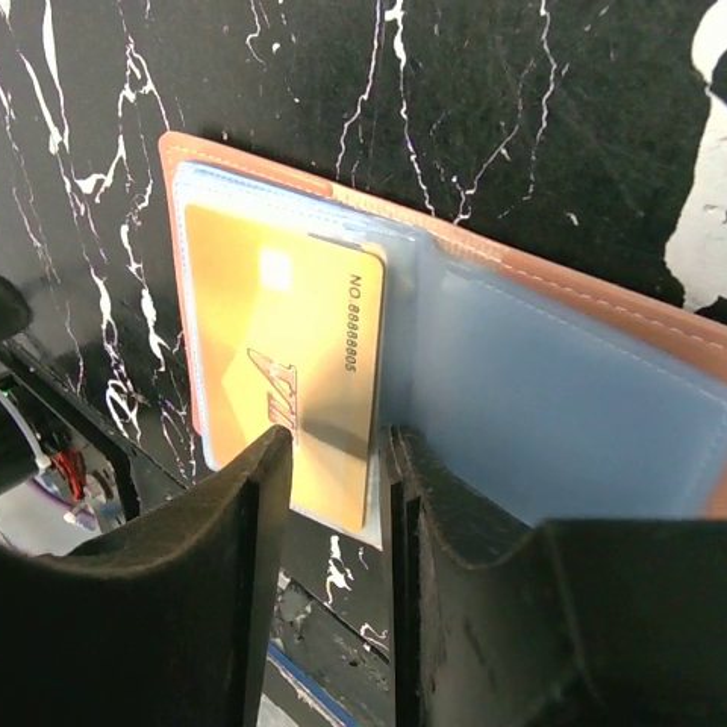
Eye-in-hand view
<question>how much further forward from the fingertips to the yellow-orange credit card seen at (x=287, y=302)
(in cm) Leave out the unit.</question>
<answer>1.9</answer>
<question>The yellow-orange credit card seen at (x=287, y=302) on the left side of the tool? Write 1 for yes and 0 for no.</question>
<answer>1</answer>
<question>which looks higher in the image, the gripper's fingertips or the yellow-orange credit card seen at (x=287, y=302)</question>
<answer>the yellow-orange credit card seen at (x=287, y=302)</answer>
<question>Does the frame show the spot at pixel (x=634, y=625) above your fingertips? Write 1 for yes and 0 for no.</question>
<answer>0</answer>
